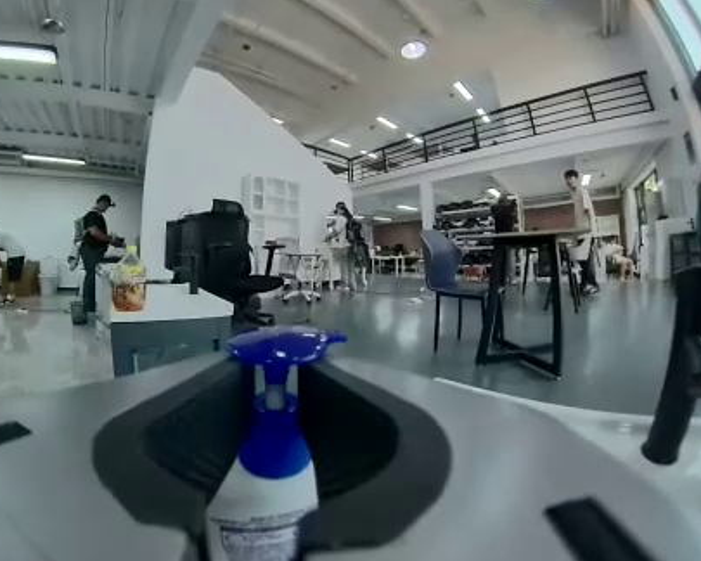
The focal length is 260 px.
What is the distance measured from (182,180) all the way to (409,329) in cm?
289.6

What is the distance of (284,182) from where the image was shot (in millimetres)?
4006

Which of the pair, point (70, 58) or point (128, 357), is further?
point (70, 58)

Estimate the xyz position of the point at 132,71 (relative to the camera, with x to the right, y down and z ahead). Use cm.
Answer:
(-215.3, -211.1, 150.4)

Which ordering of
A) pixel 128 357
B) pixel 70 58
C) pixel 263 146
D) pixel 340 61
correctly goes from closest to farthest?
pixel 128 357
pixel 70 58
pixel 263 146
pixel 340 61

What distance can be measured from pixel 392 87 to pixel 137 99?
21.893 ft

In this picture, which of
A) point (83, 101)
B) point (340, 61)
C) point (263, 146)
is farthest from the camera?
point (340, 61)

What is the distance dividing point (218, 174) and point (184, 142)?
687mm

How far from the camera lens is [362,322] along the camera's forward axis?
254.6cm

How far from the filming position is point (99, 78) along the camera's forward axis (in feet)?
4.59

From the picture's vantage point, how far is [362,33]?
4.64 metres

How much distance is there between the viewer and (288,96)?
679.6 centimetres

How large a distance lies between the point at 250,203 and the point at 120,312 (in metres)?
3.26

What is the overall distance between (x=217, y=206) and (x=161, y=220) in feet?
2.87

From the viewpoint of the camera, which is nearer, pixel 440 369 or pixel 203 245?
pixel 440 369

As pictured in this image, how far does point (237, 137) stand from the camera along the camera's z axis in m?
3.29

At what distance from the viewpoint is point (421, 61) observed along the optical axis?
18.033ft

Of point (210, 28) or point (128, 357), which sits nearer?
point (128, 357)

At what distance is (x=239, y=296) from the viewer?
194.1 cm

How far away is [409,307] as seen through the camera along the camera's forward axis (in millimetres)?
3243

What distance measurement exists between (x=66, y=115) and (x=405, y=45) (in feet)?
20.66

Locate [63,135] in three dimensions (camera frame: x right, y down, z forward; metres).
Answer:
(-4.508, -2.160, 2.111)

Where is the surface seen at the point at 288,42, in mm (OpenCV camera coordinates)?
(-1199, -5730, 4589)
